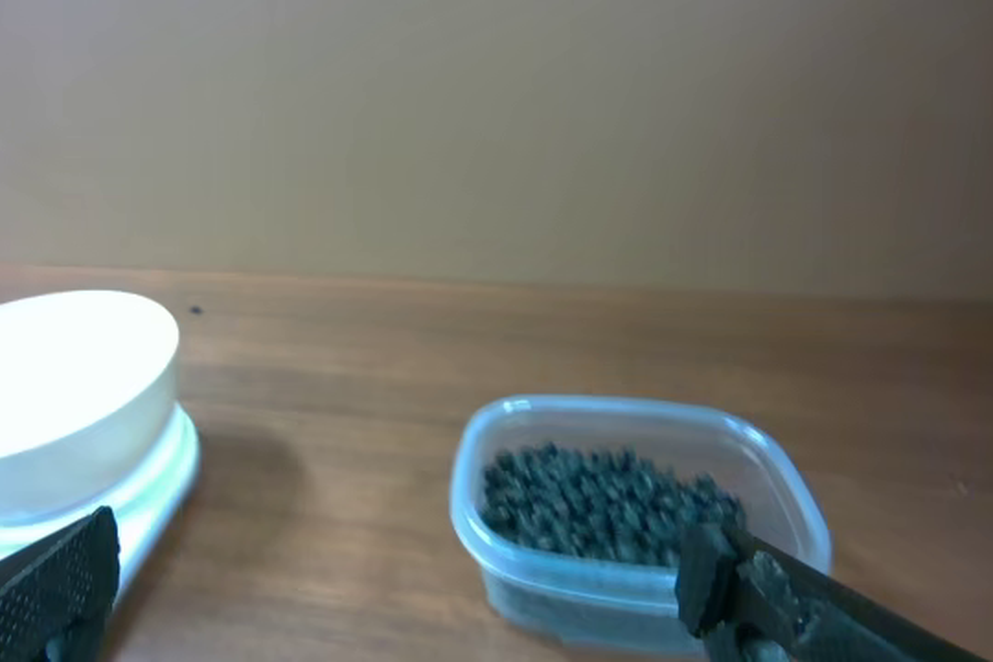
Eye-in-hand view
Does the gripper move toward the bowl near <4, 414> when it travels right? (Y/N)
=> N.
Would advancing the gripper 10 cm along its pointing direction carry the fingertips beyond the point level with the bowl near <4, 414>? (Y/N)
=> N.
